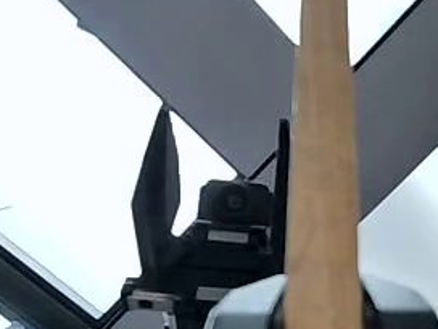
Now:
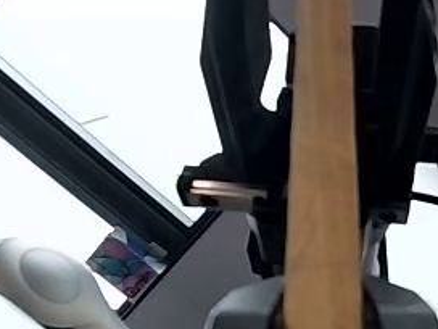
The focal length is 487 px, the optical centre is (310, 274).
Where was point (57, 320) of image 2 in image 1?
out of view
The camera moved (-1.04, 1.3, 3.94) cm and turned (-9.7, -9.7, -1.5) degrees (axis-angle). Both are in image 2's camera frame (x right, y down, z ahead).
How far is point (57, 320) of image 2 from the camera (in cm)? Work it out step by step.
Match in image 1: out of view, so can't triangulate
Estimated depth: about 36.3 cm
